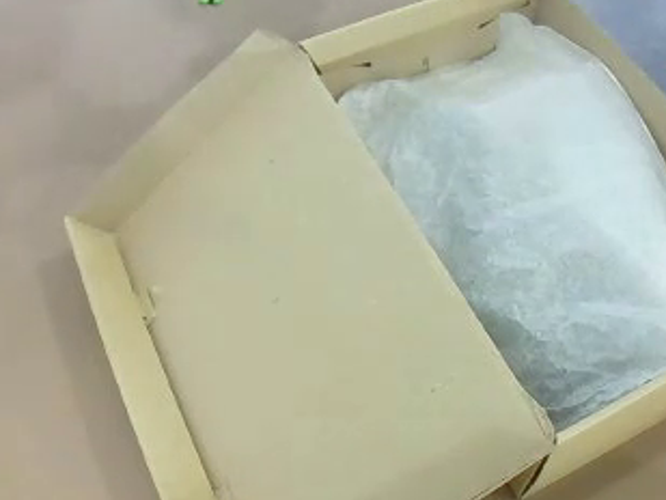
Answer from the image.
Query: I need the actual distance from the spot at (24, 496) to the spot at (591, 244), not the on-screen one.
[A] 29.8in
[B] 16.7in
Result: [B]
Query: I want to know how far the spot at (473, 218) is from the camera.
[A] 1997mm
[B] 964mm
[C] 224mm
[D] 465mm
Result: [D]
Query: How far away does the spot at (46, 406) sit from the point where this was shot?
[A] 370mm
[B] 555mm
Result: [B]
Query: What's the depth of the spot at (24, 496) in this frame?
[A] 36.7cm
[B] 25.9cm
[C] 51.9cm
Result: [C]
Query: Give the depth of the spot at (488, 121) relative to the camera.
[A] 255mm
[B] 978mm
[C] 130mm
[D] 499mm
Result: [D]
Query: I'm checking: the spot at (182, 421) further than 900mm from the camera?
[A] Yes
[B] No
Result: [B]
